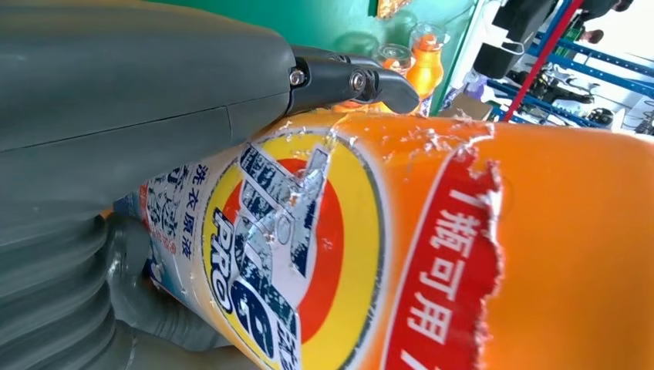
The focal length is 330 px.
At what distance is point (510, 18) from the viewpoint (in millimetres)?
837

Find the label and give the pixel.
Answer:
(293, 254)

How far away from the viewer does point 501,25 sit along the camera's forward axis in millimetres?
835
